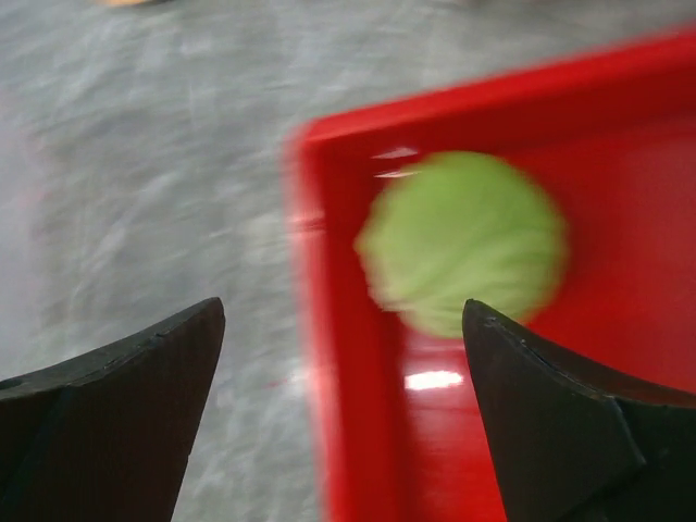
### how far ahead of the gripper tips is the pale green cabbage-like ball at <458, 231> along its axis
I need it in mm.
Close to 56 mm.

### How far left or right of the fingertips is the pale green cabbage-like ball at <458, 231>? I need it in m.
For the pale green cabbage-like ball at <458, 231>: 0.052 m to the right.

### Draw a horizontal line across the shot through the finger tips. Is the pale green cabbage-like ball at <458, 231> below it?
No.

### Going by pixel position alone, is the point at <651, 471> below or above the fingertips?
In the picture, the point at <651, 471> is below the fingertips.

